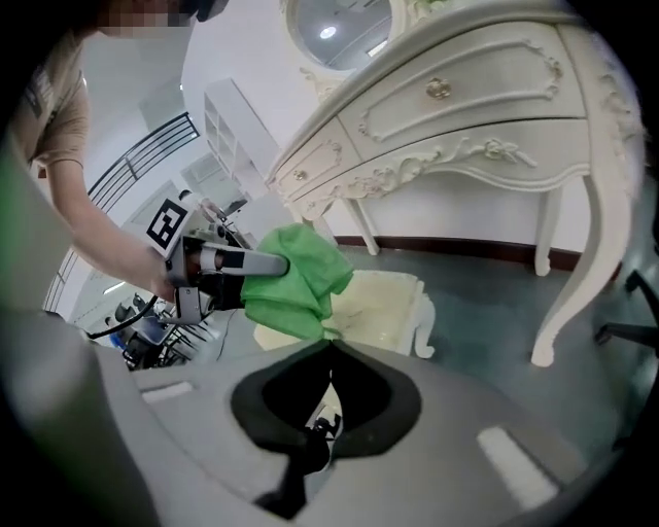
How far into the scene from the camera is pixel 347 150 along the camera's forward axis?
1.029ft

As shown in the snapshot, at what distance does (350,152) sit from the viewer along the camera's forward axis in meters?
0.31

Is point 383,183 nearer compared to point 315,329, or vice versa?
point 315,329

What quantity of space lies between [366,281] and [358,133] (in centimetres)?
31.0

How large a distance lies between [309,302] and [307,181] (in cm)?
41.2

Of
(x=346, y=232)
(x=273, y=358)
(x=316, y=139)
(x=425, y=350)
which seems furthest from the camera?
(x=346, y=232)

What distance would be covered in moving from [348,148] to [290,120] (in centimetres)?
89.5

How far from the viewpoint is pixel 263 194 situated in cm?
173.2

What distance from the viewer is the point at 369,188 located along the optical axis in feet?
1.13

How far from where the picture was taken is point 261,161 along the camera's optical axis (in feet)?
3.46

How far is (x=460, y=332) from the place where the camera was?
45.4 cm

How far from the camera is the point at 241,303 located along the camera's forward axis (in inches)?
7.93

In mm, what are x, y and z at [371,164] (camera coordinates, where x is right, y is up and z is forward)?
(91, 218, 302)

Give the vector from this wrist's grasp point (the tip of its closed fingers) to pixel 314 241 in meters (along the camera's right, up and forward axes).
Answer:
(-0.014, 0.083, 0.108)

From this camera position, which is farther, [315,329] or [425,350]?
[425,350]

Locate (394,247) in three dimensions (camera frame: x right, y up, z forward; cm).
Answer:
(45.1, 10.6, 102.3)

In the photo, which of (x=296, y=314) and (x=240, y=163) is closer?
(x=296, y=314)

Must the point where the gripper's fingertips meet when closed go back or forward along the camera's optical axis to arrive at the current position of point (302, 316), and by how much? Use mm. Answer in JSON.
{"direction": "forward", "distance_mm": 88}

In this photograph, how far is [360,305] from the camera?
0.26m

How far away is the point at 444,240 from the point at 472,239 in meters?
0.14

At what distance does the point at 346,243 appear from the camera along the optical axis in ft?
4.78

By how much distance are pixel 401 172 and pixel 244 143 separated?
1.31 m

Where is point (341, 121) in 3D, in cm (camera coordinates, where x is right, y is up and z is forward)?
(2.5, 30.5, 26.6)

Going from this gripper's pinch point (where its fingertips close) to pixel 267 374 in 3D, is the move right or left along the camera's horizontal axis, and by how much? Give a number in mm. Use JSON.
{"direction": "left", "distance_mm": 20}

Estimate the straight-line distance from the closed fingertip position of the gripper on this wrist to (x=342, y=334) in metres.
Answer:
0.15

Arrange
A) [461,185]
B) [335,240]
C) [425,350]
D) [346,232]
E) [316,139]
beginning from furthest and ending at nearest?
[335,240] > [346,232] > [461,185] > [425,350] > [316,139]

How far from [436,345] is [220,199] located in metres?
5.09
